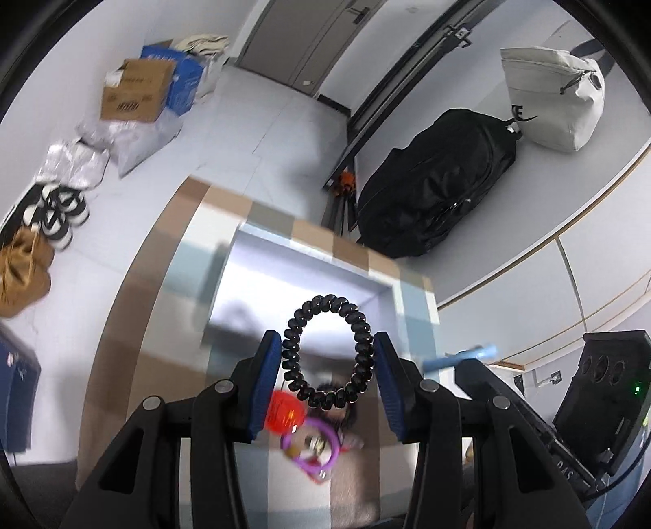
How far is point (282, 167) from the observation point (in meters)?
1.11

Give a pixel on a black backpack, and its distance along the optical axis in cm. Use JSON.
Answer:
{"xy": [435, 191], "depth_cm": 46.4}

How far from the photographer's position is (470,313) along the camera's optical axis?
575mm

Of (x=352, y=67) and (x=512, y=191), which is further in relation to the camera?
(x=352, y=67)

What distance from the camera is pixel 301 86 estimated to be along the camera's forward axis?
182.9 cm

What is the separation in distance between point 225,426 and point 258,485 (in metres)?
0.17

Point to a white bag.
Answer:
(549, 101)

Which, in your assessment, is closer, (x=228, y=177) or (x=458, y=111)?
(x=458, y=111)

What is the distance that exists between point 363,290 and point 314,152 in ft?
4.25

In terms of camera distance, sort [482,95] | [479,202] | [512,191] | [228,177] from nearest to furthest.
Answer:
1. [512,191]
2. [479,202]
3. [482,95]
4. [228,177]

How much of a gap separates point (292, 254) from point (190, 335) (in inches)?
4.89

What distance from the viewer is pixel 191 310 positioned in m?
0.21

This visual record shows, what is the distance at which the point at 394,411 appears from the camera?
0.07m

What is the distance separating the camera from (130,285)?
0.604 ft

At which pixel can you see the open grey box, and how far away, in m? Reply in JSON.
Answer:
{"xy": [301, 285], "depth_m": 0.280}

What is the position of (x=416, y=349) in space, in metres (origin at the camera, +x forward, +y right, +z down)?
(0.340, 0.134, 0.105)

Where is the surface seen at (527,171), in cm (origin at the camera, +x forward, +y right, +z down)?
(37.6, 44.2, -23.1)

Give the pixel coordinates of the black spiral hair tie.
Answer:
(328, 353)

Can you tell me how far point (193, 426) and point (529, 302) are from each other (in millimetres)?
742

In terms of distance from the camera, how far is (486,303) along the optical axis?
0.53 m

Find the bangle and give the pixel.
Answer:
[291,344]

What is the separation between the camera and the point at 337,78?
5.741 ft
